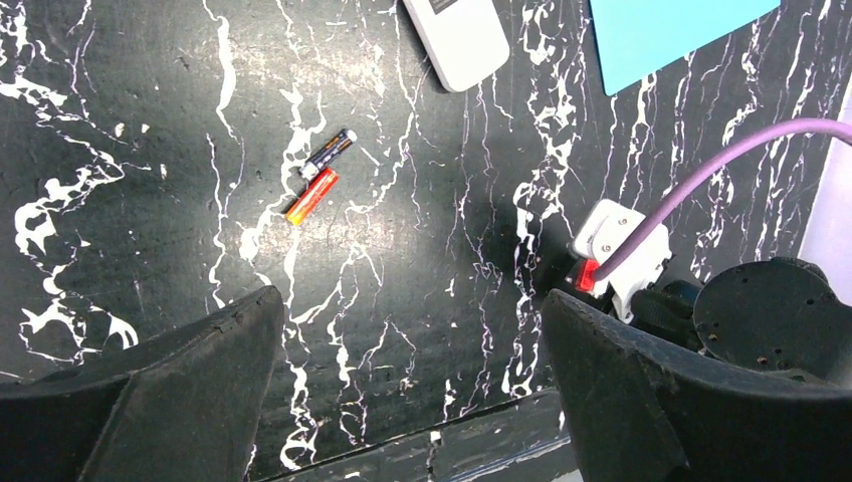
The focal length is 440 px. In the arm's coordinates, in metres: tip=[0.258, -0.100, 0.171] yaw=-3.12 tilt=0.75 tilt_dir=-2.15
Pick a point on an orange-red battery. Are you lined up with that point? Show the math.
Orange-red battery: at (311, 196)
Spot straight below the gripper: (304, 214)
Gap right in the picture ≈ 0.006 m
Gap up in the picture ≈ 0.011 m
Picture right, in the arm's axes = (cos(yaw), sin(yaw)) = (cos(-3.12), sin(-3.12)) = (-1.000, -0.022)
Picture up, in the arm's axes = (-sin(yaw), cos(yaw)) = (0.022, -1.000)
Move = gap right × picture right + gap up × picture up = 0.006 × (-1.000, -0.022) + 0.011 × (0.022, -1.000) = (-0.006, -0.011) m
New position = tip + move = (0.258, -0.100) + (-0.006, -0.011) = (0.252, -0.111) m
Distance to move = √((-0.006)² + (-0.011)²) = 0.013 m
Lined up (within 0.02 m)? 0.013 < 0.02, so yes
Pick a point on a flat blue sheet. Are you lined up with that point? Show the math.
Flat blue sheet: at (673, 30)
Spot straight below the gripper: (304, 214)
Gap right in the picture ≈ 0.339 m
Gap up in the picture ≈ 0.139 m
Picture right, in the arm's axes = (cos(yaw), sin(yaw)) = (cos(-3.12), sin(-3.12)) = (-1.000, -0.022)
Picture up, in the arm's axes = (-sin(yaw), cos(yaw)) = (0.022, -1.000)
Move = gap right × picture right + gap up × picture up = 0.339 × (-1.000, -0.022) + 0.139 × (0.022, -1.000) = (-0.336, -0.146) m
New position = tip + move = (0.258, -0.100) + (-0.336, -0.146) = (-0.078, -0.246) m
Distance to move = √((-0.336)² + (-0.146)²) = 0.366 m
Lined up (within 0.02 m)? 0.366 ≥ 0.02, so no
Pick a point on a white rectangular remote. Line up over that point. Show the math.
White rectangular remote: at (457, 40)
Spot straight below the gripper: (304, 214)
Gap right in the picture ≈ 0.104 m
Gap up in the picture ≈ 0.109 m
Picture right, in the arm's axes = (cos(yaw), sin(yaw)) = (cos(-3.12), sin(-3.12)) = (-1.000, -0.022)
Picture up, in the arm's axes = (-sin(yaw), cos(yaw)) = (0.022, -1.000)
Move = gap right × picture right + gap up × picture up = 0.104 × (-1.000, -0.022) + 0.109 × (0.022, -1.000) = (-0.102, -0.111) m
New position = tip + move = (0.258, -0.100) + (-0.102, -0.111) = (0.156, -0.211) m
Distance to move = √((-0.102)² + (-0.111)²) = 0.151 m
Lined up before moving (within 0.02 m)? 0.151 ≥ 0.02, so no
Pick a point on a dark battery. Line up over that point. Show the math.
Dark battery: at (332, 153)
Spot straight below the gripper: (304, 214)
Gap right in the picture ≈ 0.021 m
Gap up in the picture ≈ 0.038 m
Picture right, in the arm's axes = (cos(yaw), sin(yaw)) = (cos(-3.12), sin(-3.12)) = (-1.000, -0.022)
Picture up, in the arm's axes = (-sin(yaw), cos(yaw)) = (0.022, -1.000)
Move = gap right × picture right + gap up × picture up = 0.021 × (-1.000, -0.022) + 0.038 × (0.022, -1.000) = (-0.020, -0.038) m
New position = tip + move = (0.258, -0.100) + (-0.020, -0.038) = (0.238, -0.138) m
Distance to move = √((-0.020)² + (-0.038)²) = 0.043 m
Lined up before moving (within 0.02 m)? 0.043 ≥ 0.02, so no
